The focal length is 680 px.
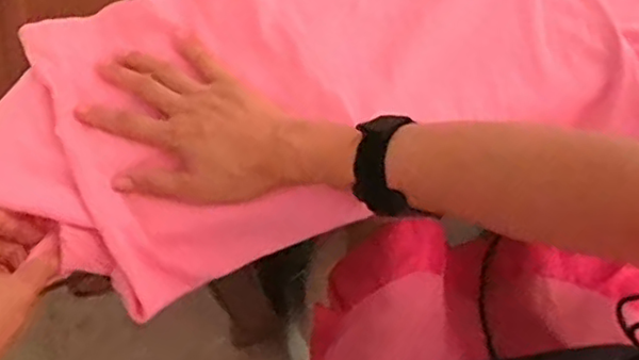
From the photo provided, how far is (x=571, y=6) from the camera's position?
56.5 centimetres

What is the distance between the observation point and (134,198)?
0.504 m

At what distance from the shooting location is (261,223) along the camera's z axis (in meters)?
0.537

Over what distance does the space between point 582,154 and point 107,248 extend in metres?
0.314

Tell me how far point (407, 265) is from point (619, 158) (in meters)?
0.349

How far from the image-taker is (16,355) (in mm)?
1206

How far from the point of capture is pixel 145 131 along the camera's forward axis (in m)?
0.511

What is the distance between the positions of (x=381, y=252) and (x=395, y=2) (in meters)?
0.260

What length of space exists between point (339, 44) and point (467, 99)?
11.1 centimetres

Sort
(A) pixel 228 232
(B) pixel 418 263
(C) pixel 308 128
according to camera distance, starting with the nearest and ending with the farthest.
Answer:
(C) pixel 308 128, (A) pixel 228 232, (B) pixel 418 263

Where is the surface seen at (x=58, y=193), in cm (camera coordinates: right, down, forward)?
(-18.9, 0.9, 47.8)

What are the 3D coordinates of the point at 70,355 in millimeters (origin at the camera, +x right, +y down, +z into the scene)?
(-436, 301, 1196)

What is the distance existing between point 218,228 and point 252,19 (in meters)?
0.173

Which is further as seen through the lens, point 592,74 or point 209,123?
point 592,74

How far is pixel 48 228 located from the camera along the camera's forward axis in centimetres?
47.3

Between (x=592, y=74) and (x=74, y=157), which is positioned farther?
(x=592, y=74)

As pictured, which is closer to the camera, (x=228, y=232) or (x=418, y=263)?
(x=228, y=232)

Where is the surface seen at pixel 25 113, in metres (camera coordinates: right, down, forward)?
(-0.229, -0.052, 0.506)

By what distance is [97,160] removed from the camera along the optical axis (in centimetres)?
50.5

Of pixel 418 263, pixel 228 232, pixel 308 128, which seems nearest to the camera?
pixel 308 128

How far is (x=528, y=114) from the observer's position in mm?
546

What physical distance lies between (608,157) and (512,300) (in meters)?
0.382

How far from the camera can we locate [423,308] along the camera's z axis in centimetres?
69.2
